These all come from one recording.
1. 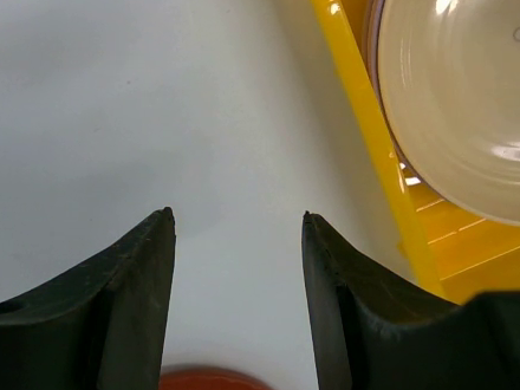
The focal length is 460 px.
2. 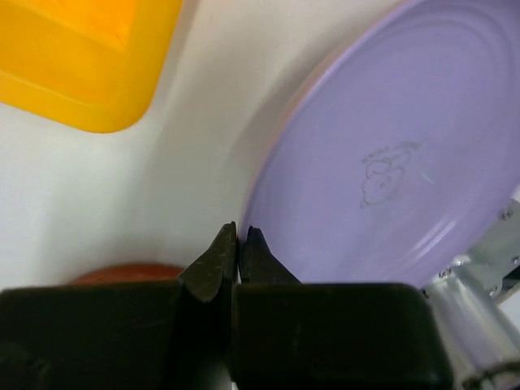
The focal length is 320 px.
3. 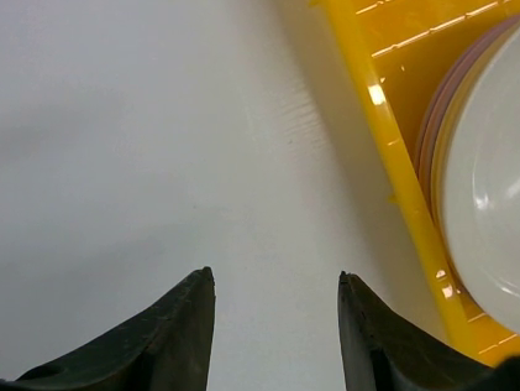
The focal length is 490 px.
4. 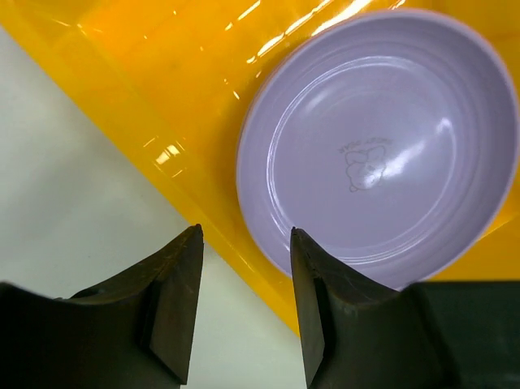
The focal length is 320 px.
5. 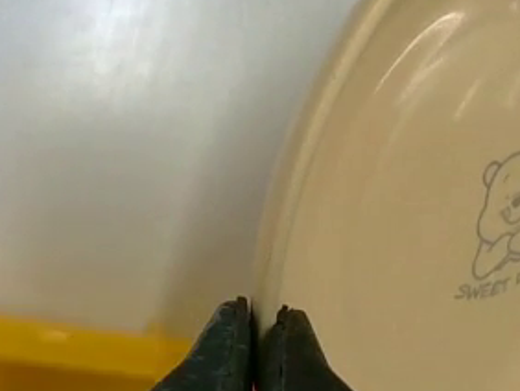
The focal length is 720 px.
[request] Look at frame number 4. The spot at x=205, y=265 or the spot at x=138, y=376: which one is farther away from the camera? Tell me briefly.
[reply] The spot at x=205, y=265 is further away.
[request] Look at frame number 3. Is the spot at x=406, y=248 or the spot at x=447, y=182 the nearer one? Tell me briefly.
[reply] The spot at x=447, y=182 is closest.
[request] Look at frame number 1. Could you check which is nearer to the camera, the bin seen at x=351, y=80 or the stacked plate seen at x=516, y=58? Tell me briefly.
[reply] It's the bin.
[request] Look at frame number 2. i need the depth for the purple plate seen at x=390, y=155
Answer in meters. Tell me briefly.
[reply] Approximately 0.181 metres.
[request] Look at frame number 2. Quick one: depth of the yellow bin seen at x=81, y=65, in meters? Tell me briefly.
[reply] Approximately 0.122 metres.
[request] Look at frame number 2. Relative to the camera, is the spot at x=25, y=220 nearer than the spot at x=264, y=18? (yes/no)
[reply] no
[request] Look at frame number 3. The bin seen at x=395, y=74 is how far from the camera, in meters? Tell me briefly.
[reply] The depth is 0.299 metres.
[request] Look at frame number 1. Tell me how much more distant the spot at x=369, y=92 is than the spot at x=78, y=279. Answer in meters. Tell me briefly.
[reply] Around 0.129 metres deeper.
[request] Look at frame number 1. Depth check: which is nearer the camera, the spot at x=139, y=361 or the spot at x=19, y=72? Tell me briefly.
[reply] The spot at x=139, y=361 is in front.
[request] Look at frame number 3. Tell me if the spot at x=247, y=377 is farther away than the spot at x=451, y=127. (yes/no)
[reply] yes
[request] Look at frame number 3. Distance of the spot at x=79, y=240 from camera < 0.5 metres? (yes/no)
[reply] yes
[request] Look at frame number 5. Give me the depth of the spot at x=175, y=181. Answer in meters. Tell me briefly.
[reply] 0.295 metres from the camera.
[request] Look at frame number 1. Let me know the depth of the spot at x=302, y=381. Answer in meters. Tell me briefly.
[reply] The depth is 0.356 metres.
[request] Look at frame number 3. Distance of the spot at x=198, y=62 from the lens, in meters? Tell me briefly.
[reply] It's roughly 0.292 metres from the lens.
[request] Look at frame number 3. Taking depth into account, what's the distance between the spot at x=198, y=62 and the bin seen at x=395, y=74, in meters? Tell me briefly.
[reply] About 0.120 metres apart.
